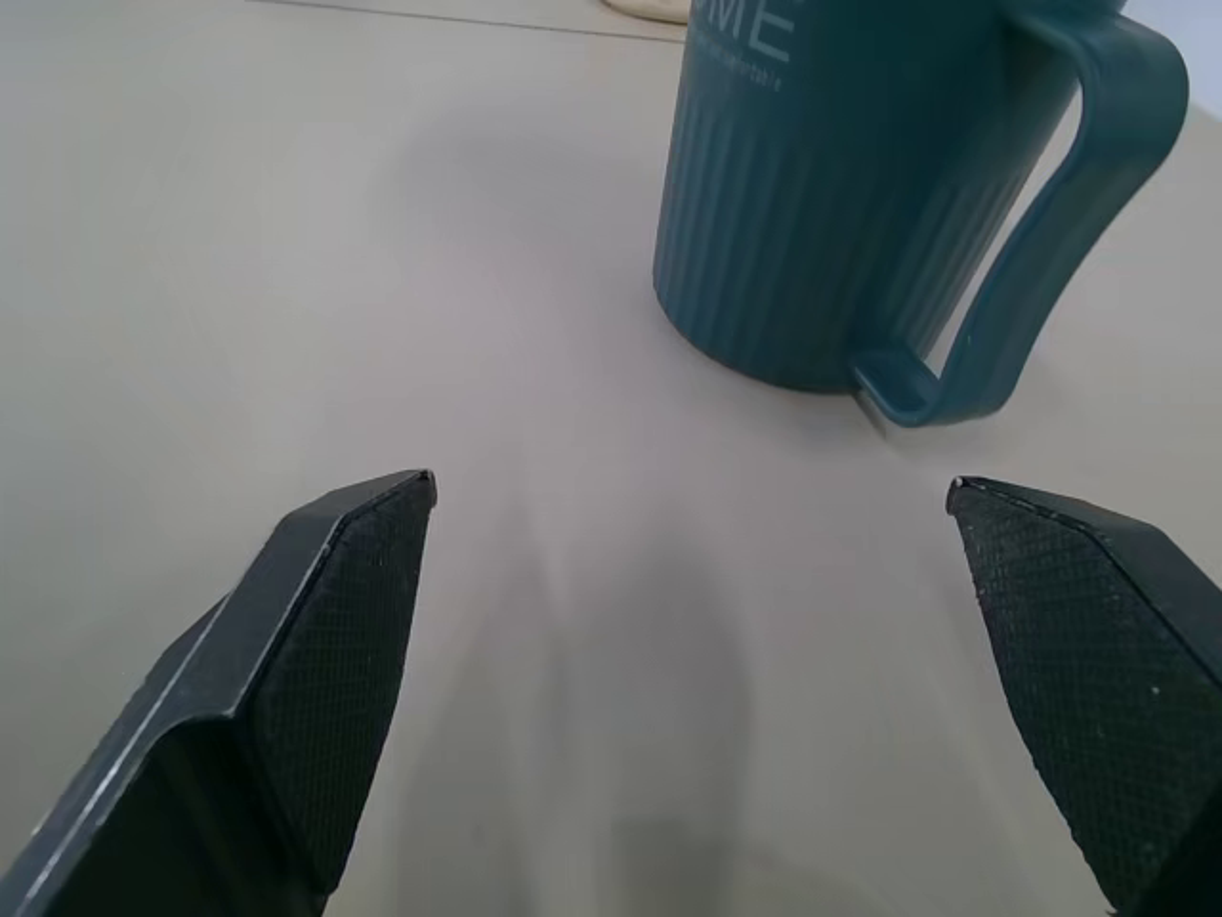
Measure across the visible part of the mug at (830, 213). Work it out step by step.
Physical size ~ 9.7 cm
Edges: (659, 213), (1116, 213)
Apparent size = 1116 - 659 = 457 px
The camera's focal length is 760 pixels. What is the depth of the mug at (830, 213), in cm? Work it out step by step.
Distance = focal length * physical size / apparent size = 760 * 9.7 / 457 = 16.1 cm
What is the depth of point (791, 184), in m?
0.15
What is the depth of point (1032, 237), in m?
0.13
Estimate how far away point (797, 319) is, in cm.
17.3
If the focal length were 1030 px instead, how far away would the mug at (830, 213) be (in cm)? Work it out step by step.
Distance = focal length * physical size / apparent size = 1030 * 9.7 / 457 = 21.9 cm
